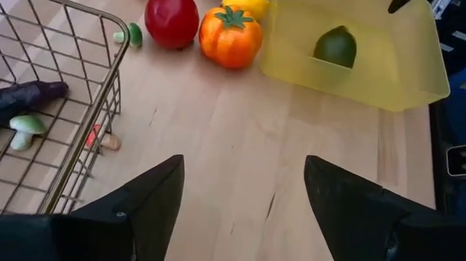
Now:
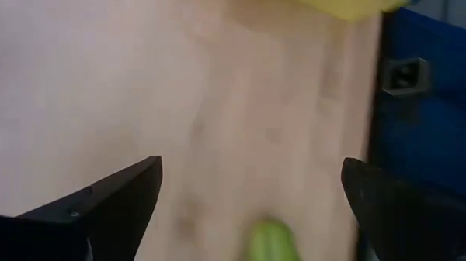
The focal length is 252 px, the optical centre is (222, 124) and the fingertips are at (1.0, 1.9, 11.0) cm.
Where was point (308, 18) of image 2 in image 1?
[359, 112]
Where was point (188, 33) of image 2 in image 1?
[261, 131]
